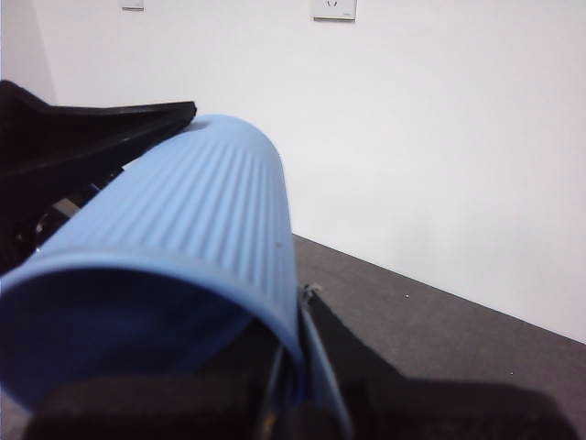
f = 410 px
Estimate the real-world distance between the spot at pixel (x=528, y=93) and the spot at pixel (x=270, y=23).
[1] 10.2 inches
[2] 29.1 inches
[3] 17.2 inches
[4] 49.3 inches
3

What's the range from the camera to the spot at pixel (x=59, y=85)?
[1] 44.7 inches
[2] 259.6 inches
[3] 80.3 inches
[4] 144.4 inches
1

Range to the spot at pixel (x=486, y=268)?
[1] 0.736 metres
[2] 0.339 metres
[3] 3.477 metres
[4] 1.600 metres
1

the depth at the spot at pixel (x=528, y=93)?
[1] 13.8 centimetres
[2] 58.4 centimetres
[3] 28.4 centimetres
2

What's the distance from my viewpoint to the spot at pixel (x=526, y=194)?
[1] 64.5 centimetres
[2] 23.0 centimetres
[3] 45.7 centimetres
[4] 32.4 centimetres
1

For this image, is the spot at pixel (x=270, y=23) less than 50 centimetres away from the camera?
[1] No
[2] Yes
1

